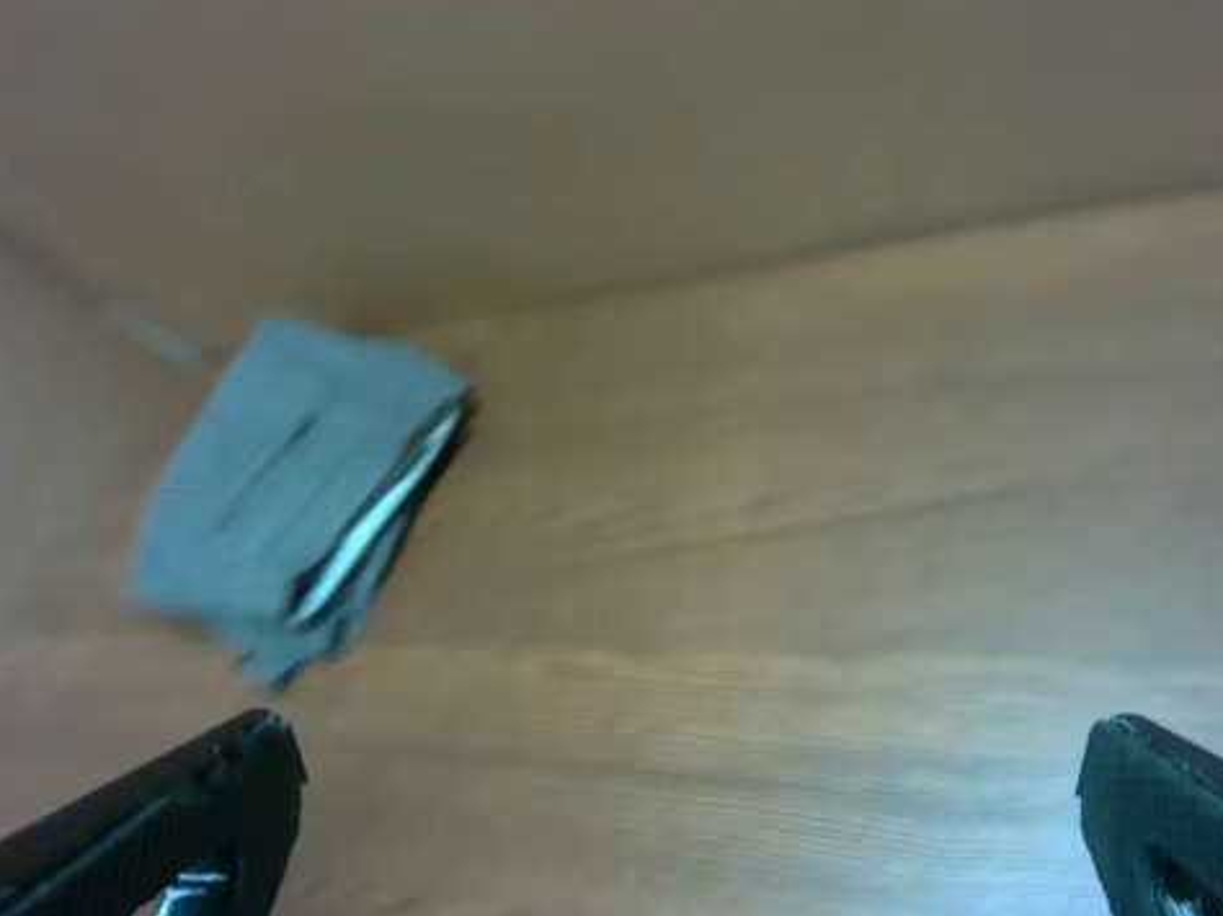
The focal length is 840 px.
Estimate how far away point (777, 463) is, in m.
0.62
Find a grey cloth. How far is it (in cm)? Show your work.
Position in the image: (310, 452)
Edge pixels: (219, 639), (364, 339)
Size in the image = sqrt((364 - 219)**2 + (639 - 339)**2) = 333 px
Physical size ~ 28.8 cm
Distance = focal length * physical size / size in the image = 840 * 28.8 / 333 = 72.6 cm
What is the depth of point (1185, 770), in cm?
7.7
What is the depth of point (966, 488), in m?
0.55
